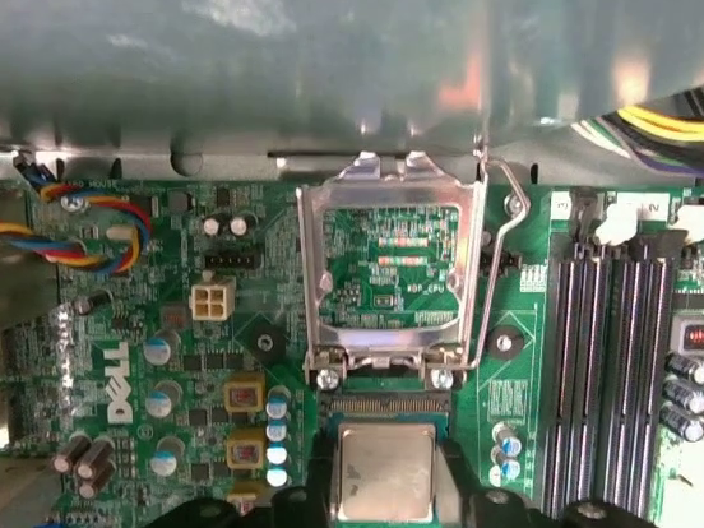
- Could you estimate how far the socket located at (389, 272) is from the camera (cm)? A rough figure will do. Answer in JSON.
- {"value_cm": 15}
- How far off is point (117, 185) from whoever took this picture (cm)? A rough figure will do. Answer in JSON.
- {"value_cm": 15}
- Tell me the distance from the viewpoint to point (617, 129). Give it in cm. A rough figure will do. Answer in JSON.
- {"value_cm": 14}
